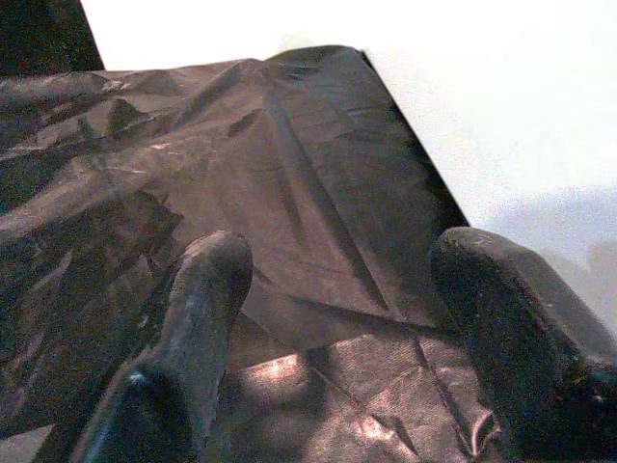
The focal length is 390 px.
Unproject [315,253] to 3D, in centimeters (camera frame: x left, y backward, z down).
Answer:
(-0.1, -22.2, 1.3)

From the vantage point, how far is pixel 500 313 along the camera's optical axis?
0.074 meters

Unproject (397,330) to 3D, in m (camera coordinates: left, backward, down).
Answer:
(-0.040, -0.189, 0.048)

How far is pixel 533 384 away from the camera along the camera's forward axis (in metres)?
0.065

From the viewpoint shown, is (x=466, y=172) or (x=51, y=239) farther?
(x=466, y=172)

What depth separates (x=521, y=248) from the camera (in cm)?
7.9

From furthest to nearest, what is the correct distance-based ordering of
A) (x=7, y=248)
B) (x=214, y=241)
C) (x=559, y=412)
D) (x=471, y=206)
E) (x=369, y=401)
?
(x=471, y=206) → (x=7, y=248) → (x=369, y=401) → (x=214, y=241) → (x=559, y=412)

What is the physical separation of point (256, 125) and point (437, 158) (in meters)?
0.144

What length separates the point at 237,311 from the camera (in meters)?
0.096

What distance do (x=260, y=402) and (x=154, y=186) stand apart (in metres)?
0.155

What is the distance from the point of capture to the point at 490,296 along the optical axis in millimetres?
77

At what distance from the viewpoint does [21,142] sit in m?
0.275

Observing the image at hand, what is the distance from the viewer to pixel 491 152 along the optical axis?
0.265 metres

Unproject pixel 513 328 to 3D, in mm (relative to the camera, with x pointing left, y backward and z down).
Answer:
(-35, -70, 18)

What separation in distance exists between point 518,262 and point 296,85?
1.038 feet

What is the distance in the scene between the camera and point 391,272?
0.702 feet

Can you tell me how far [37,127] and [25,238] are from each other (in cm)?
11.7

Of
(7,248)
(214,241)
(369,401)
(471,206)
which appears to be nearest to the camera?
(214,241)

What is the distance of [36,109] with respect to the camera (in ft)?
1.000

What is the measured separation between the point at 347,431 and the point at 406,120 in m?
0.269

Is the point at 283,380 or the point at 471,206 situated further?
the point at 471,206

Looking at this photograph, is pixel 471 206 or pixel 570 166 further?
pixel 471 206
